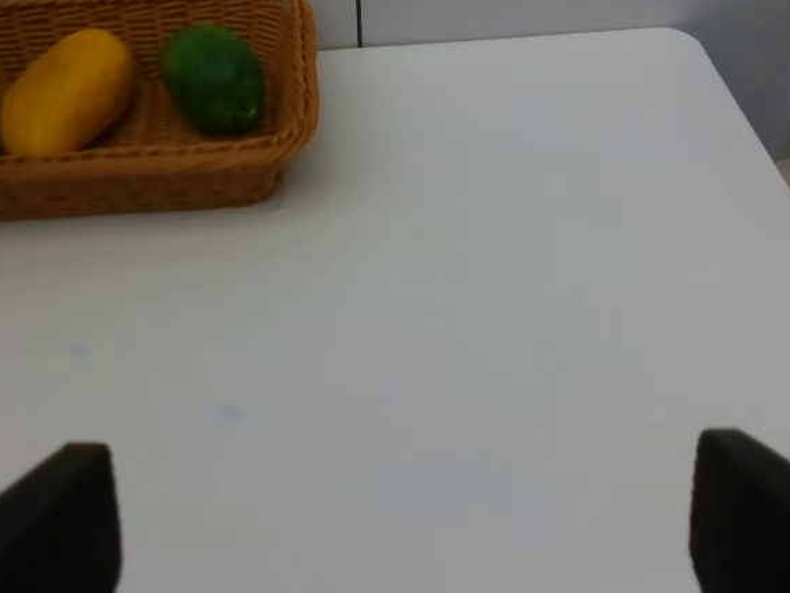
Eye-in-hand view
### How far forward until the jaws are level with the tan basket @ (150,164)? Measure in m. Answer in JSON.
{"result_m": 0.376}

